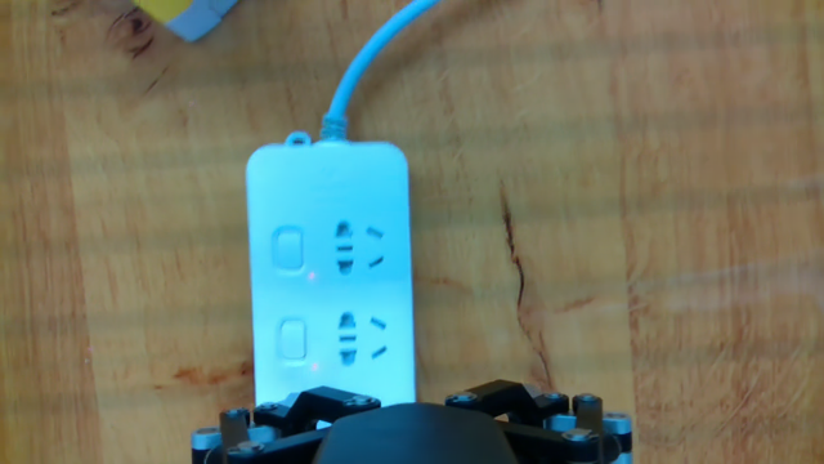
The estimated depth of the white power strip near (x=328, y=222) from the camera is 26.6 centimetres.
